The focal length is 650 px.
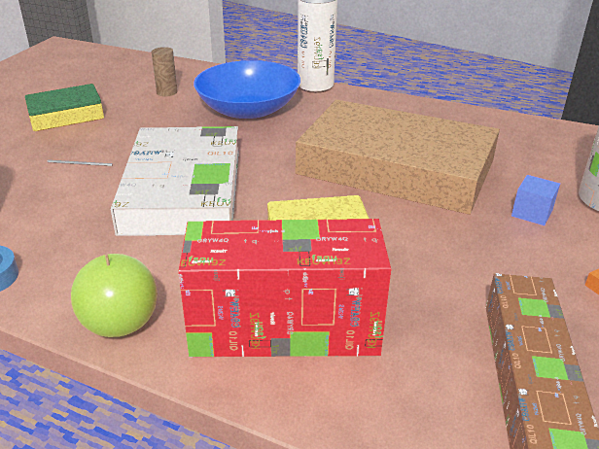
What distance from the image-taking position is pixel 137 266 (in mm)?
519

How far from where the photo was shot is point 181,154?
2.368ft

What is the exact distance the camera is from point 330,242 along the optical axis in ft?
1.627

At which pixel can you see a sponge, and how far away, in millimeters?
[64, 107], 836 millimeters

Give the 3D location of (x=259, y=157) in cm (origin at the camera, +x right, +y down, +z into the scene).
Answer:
(-4.9, -8.1, 78.4)

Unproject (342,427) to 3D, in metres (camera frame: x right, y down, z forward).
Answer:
(0.031, 0.145, 0.468)

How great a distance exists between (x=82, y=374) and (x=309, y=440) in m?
0.199

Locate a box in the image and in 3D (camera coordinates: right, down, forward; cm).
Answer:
(399, 155), at (10.7, -7.5, 70.4)

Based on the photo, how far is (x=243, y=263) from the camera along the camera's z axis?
0.473 metres

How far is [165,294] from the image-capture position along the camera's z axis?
0.579m

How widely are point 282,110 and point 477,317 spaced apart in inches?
17.35

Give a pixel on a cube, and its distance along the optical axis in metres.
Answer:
[535, 199], 0.665 metres

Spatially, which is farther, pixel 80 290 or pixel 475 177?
pixel 475 177

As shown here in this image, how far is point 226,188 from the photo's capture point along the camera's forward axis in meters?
0.664

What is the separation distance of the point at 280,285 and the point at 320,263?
0.110 feet

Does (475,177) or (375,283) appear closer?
(375,283)

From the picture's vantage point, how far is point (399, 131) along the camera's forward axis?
74.8 centimetres

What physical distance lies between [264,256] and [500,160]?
0.410 meters

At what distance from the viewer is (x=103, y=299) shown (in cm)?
49.5
